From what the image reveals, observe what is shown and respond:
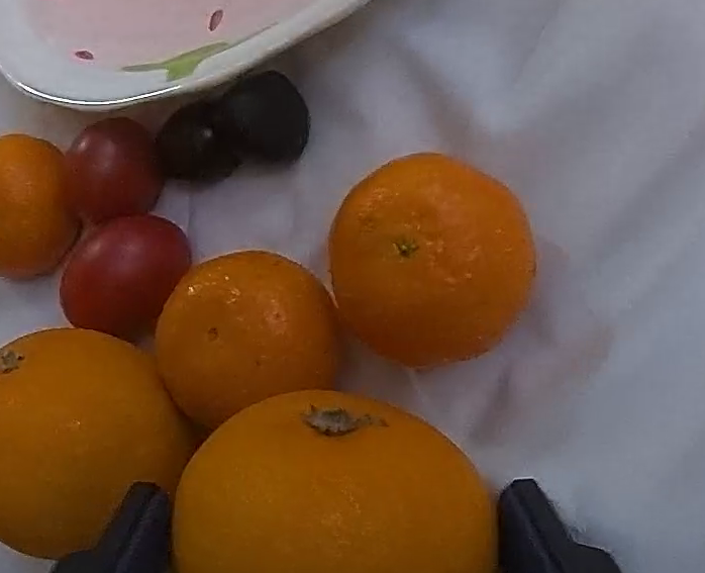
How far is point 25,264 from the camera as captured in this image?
0.560 ft

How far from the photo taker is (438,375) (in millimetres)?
135

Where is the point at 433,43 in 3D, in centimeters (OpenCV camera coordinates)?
(2.0, -6.0, 14.6)

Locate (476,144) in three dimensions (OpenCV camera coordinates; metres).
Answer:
(0.028, -0.033, 0.139)

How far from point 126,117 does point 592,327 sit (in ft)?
0.44

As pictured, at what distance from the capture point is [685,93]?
118 millimetres

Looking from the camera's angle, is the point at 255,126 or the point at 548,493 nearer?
the point at 548,493

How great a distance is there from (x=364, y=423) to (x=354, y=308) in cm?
2.6

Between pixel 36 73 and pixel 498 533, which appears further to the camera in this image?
pixel 36 73

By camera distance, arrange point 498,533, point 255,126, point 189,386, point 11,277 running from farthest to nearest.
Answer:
point 11,277
point 255,126
point 189,386
point 498,533

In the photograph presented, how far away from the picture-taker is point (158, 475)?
0.434 feet

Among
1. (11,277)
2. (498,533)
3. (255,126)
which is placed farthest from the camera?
(11,277)

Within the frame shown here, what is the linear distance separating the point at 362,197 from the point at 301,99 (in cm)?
4.7

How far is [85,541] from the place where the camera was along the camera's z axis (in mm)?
123

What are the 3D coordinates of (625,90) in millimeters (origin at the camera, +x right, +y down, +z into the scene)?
(60, -44, 124)

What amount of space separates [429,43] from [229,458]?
0.11 m

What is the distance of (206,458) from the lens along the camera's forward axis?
0.10 metres

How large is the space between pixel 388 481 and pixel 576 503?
43 mm

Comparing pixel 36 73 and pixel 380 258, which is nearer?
pixel 380 258

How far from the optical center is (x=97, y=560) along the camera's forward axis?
86 millimetres

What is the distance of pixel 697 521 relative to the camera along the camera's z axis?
0.327 feet

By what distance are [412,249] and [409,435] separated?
0.03 m

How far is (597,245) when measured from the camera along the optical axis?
12.4 centimetres
